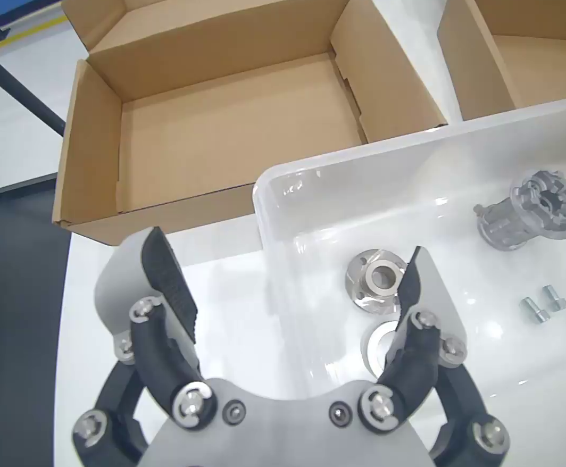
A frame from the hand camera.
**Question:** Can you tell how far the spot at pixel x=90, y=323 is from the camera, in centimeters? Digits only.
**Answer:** 23.8

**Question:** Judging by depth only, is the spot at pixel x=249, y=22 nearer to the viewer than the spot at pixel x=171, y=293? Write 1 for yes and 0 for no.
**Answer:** 0

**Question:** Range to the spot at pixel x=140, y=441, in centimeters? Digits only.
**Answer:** 6.9

